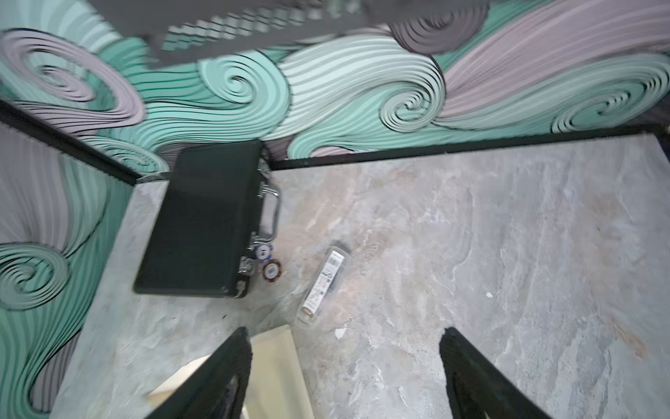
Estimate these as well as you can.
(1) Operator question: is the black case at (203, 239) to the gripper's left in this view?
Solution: Yep
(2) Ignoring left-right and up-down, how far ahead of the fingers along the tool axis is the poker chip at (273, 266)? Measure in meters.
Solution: 0.30 m
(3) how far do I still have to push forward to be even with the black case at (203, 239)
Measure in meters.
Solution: 0.31 m
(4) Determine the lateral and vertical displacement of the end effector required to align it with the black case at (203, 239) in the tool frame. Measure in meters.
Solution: Left 0.26 m, then down 0.16 m
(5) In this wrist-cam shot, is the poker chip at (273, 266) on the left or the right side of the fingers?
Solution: Left
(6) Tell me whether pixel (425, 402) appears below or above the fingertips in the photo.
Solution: Below
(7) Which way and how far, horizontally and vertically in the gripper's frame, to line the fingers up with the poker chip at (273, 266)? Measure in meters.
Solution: Left 0.13 m, then down 0.22 m
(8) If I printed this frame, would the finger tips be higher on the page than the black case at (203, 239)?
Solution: Nope
